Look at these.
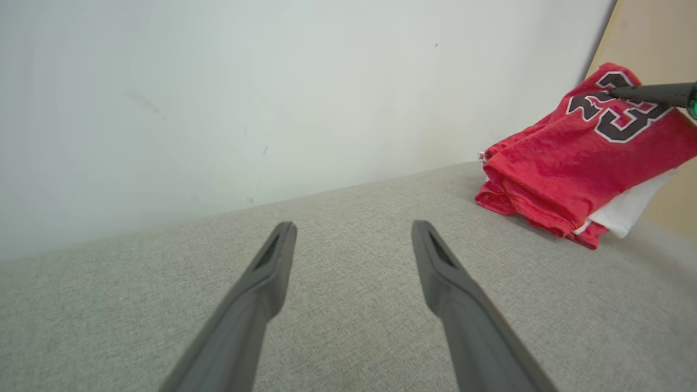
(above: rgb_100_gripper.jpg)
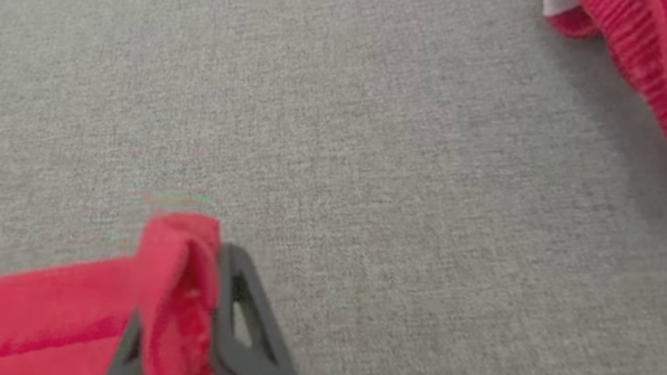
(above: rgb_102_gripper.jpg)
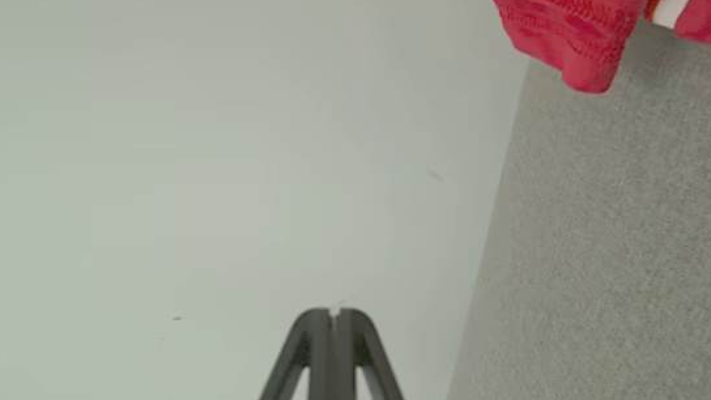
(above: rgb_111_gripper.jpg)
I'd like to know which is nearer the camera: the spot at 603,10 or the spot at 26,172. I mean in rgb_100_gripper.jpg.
spot at 26,172
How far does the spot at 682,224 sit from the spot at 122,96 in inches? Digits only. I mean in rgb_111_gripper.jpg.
14.1
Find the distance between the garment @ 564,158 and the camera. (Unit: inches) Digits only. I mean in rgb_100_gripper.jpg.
12.7
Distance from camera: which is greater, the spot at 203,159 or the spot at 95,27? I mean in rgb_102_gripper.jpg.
spot at 95,27
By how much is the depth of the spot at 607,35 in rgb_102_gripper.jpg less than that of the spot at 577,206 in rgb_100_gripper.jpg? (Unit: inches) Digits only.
5.0
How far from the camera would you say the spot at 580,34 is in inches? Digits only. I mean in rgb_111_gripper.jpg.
7.8
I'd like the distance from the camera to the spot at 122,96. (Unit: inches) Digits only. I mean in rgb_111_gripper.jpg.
17.2
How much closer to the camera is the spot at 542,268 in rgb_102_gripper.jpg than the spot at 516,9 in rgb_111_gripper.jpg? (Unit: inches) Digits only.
1.7
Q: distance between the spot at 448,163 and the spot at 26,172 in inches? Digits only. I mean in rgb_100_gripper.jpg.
32.5
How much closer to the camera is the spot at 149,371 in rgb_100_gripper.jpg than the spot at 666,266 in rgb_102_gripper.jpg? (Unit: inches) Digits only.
1.6
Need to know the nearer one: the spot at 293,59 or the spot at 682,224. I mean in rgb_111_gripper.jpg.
spot at 682,224
